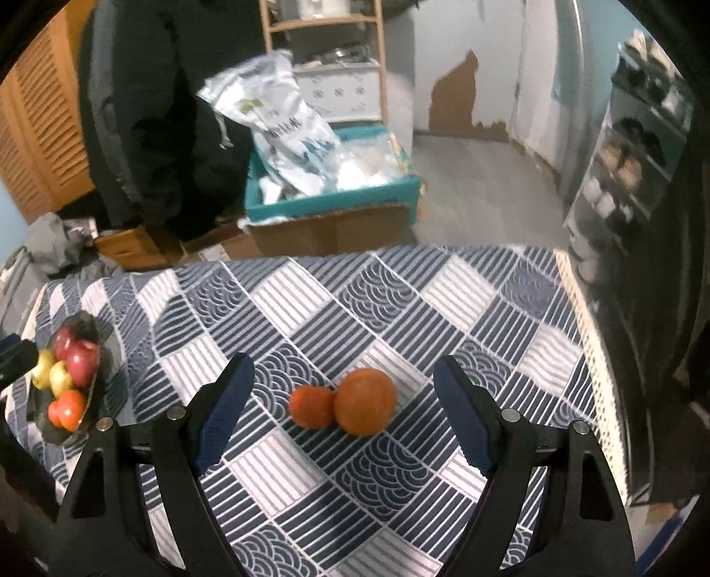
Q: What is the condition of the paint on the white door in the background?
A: The paint is peeling, with a brown patch exposed near the bottom.
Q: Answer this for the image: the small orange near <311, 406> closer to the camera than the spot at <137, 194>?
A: Yes.
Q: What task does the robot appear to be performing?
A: Picking up fruit from the table
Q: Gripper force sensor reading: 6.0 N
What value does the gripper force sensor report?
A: The gripper force sensor reports 6.0 N.
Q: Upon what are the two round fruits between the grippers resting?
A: A patterned blue and white cloth
